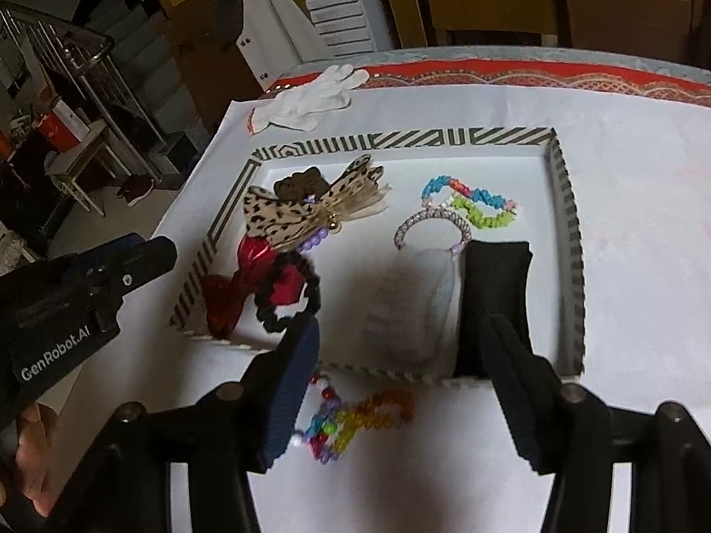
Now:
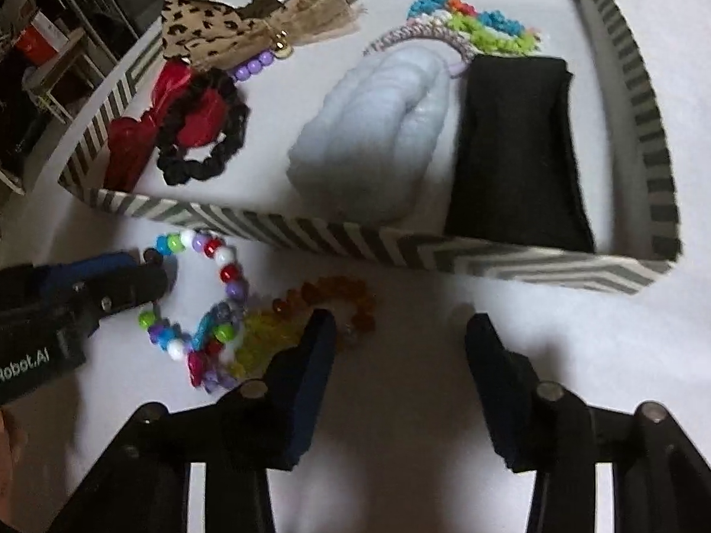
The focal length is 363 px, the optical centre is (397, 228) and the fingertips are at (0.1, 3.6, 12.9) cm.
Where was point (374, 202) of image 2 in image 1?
[415, 356]
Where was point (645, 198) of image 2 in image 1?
[573, 334]
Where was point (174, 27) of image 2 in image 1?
[255, 217]
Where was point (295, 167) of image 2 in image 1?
[367, 337]
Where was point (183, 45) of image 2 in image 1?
[262, 229]
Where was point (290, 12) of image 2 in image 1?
[336, 195]
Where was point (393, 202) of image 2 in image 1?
[426, 353]
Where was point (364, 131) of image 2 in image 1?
[408, 317]
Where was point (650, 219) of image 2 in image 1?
[574, 348]
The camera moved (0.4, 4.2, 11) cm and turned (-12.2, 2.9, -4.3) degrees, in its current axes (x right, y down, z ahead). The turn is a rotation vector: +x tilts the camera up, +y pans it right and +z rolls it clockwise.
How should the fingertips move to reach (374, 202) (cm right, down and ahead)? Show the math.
Match in image 1: (415, 356)
Lens distortion: too large to triangulate
Depth ≈ 12.6 cm
Right of the camera = (x − centre x) × depth ÷ focal length = (374 − 397) × 12.6 ÷ 363 = -0.8 cm
Down from the camera = (y − centre y) × depth ÷ focal length = (202 − 228) × 12.6 ÷ 363 = -0.9 cm
From the fingertips = (right, down, depth) − fingertips = (-0.8, -0.9, 12.6) − (0.1, 3.6, 12.9) = (-0.9, -4.5, -0.3) cm
Would closing now pinch that exact spot? no
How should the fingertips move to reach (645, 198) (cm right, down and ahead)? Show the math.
Match in image 1: (573, 334)
Lens distortion: too large to triangulate
Depth ≈ 11.6 cm
Right of the camera ≈ 9.6 cm
Down from the camera ≈ -1.2 cm
From the fingertips = (right, down, depth) − fingertips = (9.6, -1.2, 11.6) − (0.1, 3.6, 12.9) = (9.5, -4.8, -1.3) cm
Would closing now pinch that exact spot? no
